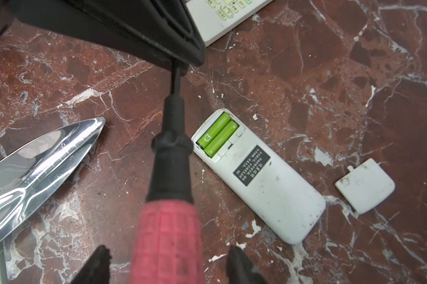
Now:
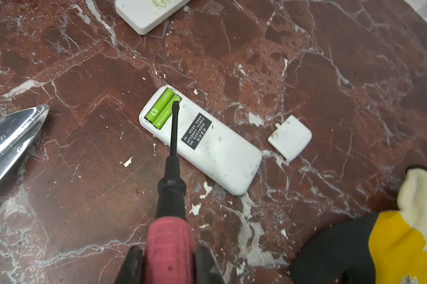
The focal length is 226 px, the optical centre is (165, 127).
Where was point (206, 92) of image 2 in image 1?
[267, 119]
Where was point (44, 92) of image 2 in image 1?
[102, 102]
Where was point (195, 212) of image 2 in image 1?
hidden
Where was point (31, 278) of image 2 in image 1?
hidden
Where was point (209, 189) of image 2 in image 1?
[257, 229]
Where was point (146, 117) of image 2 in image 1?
[198, 142]
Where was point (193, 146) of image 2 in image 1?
[245, 182]
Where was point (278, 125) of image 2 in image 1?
[351, 168]
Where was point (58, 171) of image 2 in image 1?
[108, 184]
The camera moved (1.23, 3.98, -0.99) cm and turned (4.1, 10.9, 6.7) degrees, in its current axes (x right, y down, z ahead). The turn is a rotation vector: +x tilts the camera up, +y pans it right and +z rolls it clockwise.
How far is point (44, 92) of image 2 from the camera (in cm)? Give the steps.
Match in image 1: (102, 102)
Lens distortion: small
Without the rotation = (102, 102) rotated by (-4.1, -10.9, -6.7) degrees = (51, 128)
Shift in y = 128 − 92 = 36 px
Pixels from centre = 128 − 127 = 1 px
Depth = (focal length × move down − pixels from centre × move ahead) ÷ shift = (226 × 3.98 − 1 × (-0.99)) ÷ 36 = (899.48 − (-0.99)) ÷ 36 = 900.47 ÷ 36 = 25.0 cm
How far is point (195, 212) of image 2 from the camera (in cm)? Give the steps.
Match in image 1: hidden, so can't triangulate
Depth by eye ≈ 23.0 cm
